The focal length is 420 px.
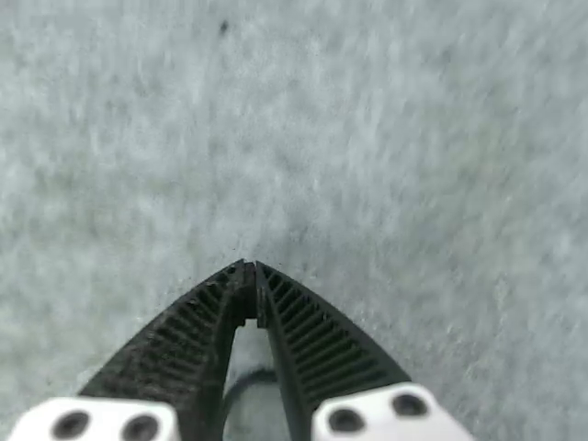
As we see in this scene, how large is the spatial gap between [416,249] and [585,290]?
60mm

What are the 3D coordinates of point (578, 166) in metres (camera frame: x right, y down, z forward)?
(0.101, -0.017, 0.146)

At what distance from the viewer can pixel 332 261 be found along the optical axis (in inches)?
5.46

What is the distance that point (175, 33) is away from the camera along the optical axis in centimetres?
14.5

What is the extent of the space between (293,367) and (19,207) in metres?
0.105

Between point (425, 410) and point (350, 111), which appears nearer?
point (425, 410)

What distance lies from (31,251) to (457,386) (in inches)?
5.69

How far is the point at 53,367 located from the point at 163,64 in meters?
0.105

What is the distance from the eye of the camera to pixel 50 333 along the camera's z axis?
133 mm

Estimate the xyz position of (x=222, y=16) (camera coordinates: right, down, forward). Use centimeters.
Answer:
(-2.3, -6.9, 14.7)

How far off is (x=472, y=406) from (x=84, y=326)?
0.127 m

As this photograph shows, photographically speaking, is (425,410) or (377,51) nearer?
(425,410)

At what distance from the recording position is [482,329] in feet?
0.453

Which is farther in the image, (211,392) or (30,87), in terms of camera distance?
(30,87)

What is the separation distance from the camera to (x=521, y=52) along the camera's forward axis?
0.149 meters

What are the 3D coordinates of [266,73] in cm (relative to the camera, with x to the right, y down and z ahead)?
(-0.7, -4.9, 14.5)

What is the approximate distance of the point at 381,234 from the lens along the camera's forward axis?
0.140 metres

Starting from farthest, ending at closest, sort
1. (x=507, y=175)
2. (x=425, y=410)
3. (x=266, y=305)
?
(x=507, y=175)
(x=266, y=305)
(x=425, y=410)

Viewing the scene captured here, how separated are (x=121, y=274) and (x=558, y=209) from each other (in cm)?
14.9

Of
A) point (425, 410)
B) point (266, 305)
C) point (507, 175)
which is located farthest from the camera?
point (507, 175)

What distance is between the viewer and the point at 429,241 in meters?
0.141

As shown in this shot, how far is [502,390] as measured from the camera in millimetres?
136

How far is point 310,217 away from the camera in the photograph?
14.0 centimetres
